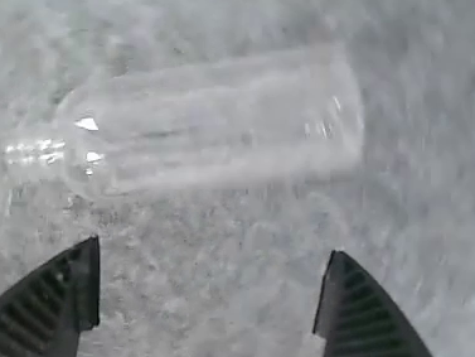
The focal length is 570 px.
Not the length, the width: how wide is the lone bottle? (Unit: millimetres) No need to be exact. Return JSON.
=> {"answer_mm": 47}
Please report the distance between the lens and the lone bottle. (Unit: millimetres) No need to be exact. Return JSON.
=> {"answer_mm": 214}
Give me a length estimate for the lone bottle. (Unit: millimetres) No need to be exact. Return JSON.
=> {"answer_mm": 136}
